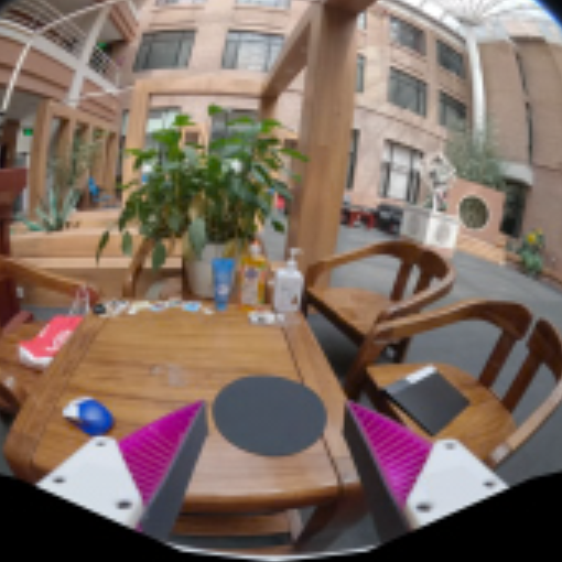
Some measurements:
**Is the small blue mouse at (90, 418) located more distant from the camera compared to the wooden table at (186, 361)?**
No.

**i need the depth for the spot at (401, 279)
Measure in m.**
The camera is 1.646 meters from the spot at (401, 279).

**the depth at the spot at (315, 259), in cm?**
The spot at (315, 259) sits about 205.5 centimeters away.

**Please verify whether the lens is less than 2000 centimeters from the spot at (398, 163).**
Yes.

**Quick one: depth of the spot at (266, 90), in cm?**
Roughly 389.8 centimeters.

